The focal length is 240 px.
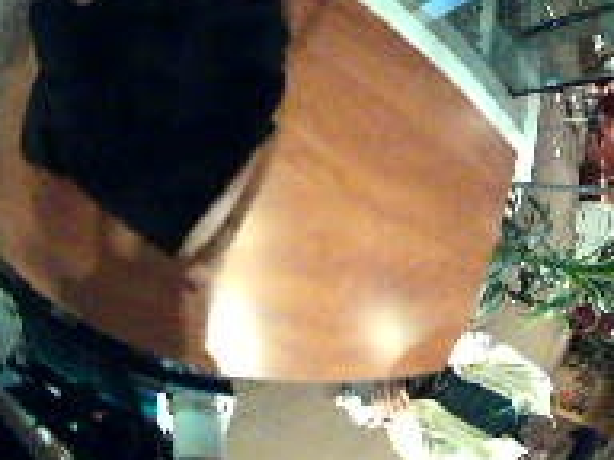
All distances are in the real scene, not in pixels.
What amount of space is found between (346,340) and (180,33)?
1.610 feet

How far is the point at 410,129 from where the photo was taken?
13.47 inches

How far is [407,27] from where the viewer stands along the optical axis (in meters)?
0.545

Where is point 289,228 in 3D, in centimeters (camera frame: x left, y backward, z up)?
(2.3, -32.6, 0.2)

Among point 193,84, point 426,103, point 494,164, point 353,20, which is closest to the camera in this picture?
point 193,84

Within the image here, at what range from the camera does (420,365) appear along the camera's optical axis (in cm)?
49.0

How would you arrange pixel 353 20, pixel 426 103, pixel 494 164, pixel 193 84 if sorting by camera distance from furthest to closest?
1. pixel 494 164
2. pixel 426 103
3. pixel 353 20
4. pixel 193 84

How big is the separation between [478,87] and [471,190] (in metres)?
0.654

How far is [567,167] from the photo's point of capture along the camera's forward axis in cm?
216.9

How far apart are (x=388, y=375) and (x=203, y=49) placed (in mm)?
622

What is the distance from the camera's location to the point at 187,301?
311 mm

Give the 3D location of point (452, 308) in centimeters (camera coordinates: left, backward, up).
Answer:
(-31.0, -47.7, -19.2)

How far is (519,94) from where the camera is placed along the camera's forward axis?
726 mm

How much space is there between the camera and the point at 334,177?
1.068 ft

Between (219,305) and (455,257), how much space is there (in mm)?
436

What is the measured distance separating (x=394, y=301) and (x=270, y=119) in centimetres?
35.9

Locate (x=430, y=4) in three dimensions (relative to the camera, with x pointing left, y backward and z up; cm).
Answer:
(-35.5, -45.0, 67.6)

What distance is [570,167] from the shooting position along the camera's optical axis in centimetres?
222.3

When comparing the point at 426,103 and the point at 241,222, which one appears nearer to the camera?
the point at 241,222

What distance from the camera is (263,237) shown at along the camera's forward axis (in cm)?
31.9

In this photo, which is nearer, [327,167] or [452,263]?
[327,167]

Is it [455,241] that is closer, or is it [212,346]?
[212,346]

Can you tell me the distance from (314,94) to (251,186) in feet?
0.489
